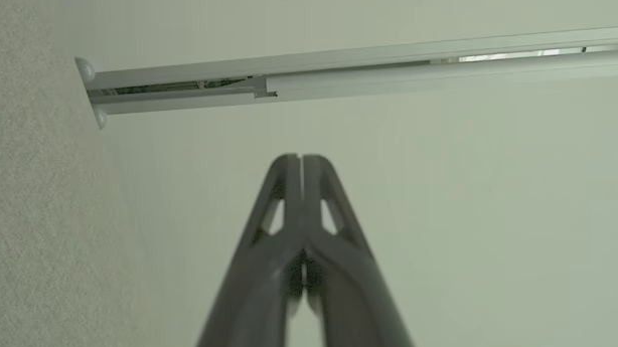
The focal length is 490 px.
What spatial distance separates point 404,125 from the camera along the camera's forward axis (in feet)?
2.59

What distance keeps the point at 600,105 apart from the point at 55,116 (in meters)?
0.78

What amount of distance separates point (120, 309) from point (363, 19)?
1.618 ft

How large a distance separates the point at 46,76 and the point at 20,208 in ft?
0.33

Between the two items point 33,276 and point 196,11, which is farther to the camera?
point 196,11

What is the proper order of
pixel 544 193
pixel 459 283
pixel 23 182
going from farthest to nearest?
1. pixel 459 283
2. pixel 544 193
3. pixel 23 182

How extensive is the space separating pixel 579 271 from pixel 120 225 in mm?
902

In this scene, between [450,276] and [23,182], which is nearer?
[23,182]

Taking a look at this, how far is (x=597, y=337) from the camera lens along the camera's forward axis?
110.9 cm

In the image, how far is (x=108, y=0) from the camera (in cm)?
65.6

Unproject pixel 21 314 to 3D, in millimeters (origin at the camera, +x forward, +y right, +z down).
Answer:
(267, -152, 75)

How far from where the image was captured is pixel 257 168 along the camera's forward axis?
2.695 ft

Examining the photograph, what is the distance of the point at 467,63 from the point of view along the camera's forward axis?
741mm

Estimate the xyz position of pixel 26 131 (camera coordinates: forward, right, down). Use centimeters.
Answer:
(29.1, -16.7, -2.5)

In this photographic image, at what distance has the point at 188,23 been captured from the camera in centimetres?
68.3

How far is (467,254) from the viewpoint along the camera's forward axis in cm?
94.9

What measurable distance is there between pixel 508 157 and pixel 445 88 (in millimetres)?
181

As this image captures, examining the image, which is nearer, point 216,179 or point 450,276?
point 216,179

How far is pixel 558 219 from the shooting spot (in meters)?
0.91

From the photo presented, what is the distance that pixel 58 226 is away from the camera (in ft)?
1.04

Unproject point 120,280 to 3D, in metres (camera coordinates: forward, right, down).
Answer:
(0.424, -0.158, 0.089)

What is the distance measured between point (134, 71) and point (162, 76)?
4.1cm

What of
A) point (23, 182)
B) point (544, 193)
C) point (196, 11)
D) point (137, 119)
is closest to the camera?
point (23, 182)
